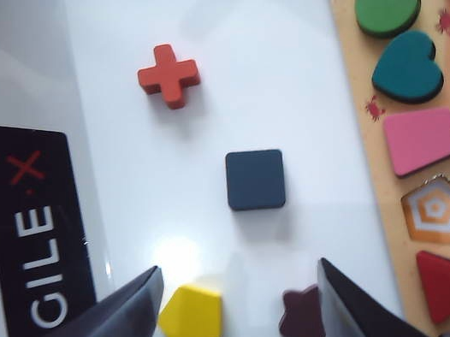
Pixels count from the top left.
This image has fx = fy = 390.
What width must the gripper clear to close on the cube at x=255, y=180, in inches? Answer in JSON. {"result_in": 1.4}
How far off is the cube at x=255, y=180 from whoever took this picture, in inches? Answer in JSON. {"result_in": 9.2}
